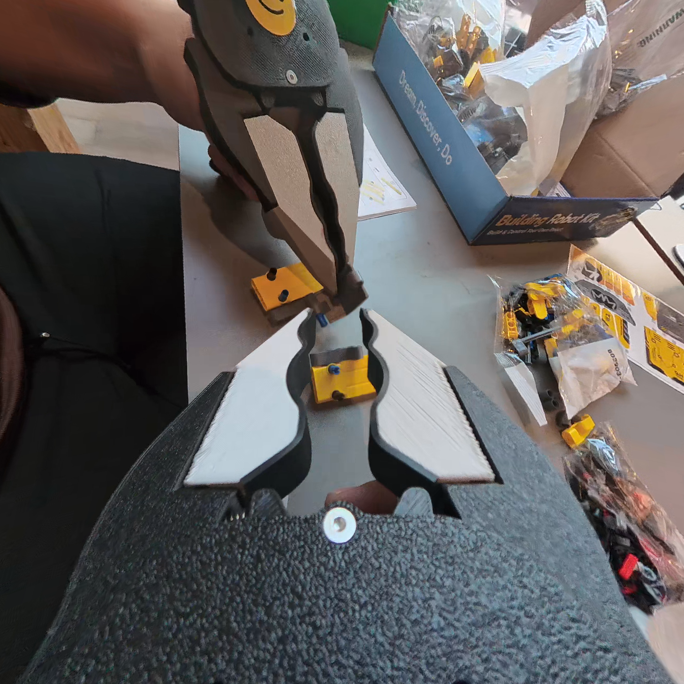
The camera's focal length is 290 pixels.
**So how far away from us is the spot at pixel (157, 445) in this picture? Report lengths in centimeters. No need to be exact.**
about 7 centimeters

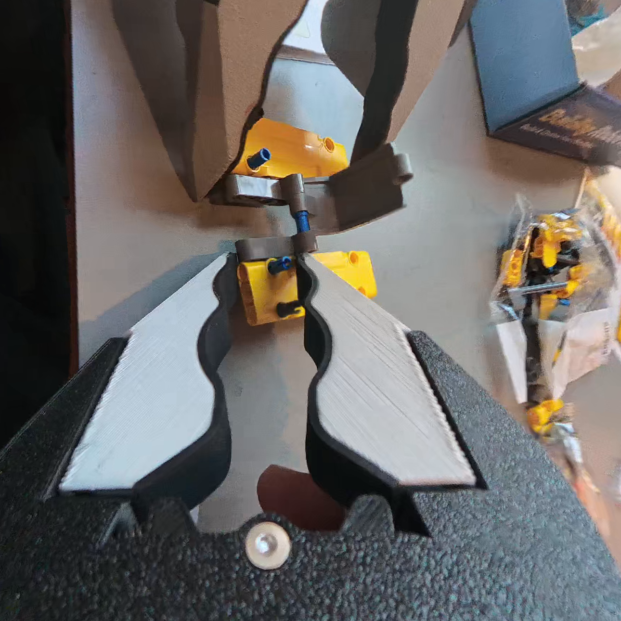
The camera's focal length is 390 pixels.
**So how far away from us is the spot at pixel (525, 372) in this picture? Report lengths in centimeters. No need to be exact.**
about 26 centimeters

